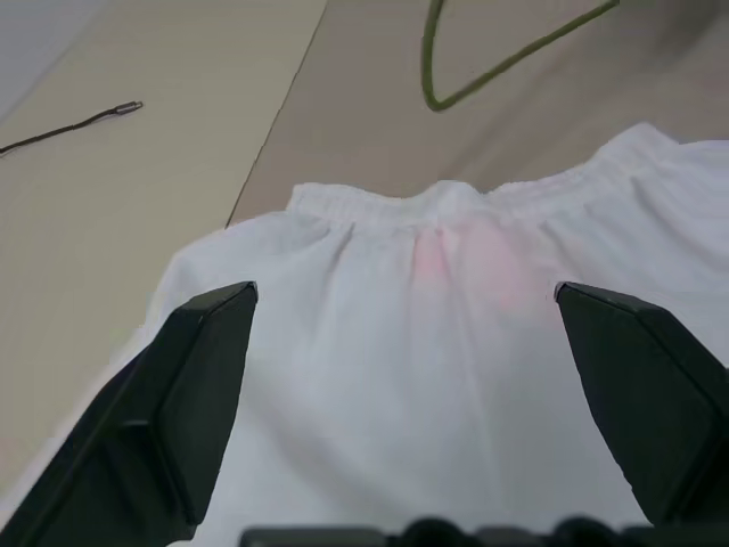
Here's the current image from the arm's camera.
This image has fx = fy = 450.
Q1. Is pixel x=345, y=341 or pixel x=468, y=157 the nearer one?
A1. Closer: pixel x=345, y=341

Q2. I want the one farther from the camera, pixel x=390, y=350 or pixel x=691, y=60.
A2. Pixel x=691, y=60 is the more distant one.

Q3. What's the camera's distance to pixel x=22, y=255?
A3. Roughly 39.7 centimeters from the viewpoint.

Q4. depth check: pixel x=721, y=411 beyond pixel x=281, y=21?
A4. Nope

